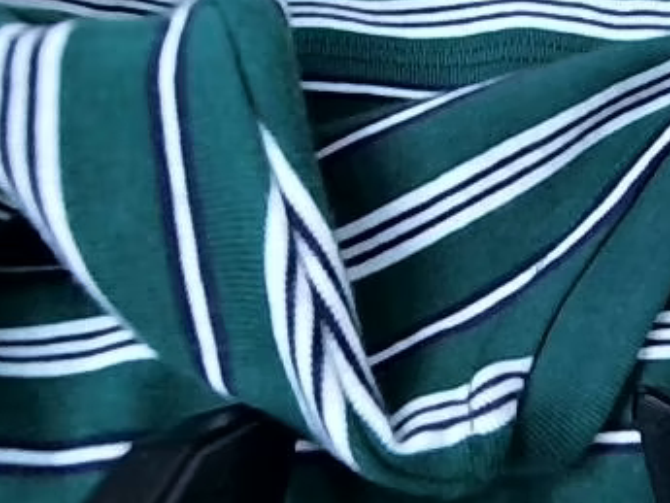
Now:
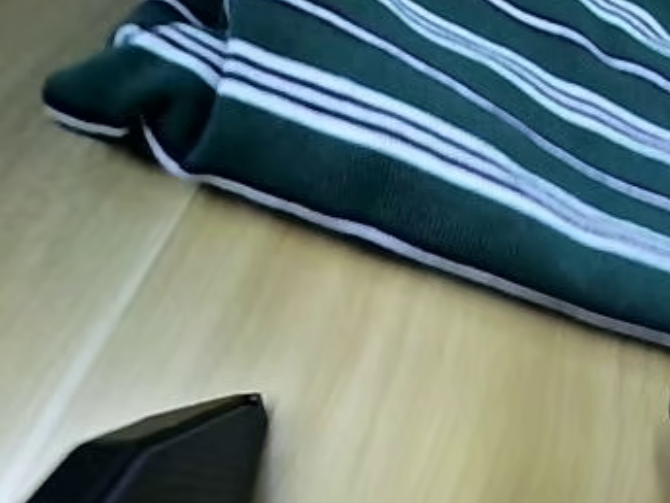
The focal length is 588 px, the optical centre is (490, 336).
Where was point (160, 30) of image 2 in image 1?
moved
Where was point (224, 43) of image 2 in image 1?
moved
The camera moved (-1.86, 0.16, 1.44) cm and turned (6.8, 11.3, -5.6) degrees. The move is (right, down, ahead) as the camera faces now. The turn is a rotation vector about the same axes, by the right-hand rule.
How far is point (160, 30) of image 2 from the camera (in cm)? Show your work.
Same point in image 1: it moved, so can't triangulate
Depth by eye ≈ 11.4 cm
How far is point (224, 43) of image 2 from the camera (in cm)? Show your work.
Same point in image 1: it moved, so can't triangulate
Depth by eye ≈ 11.8 cm
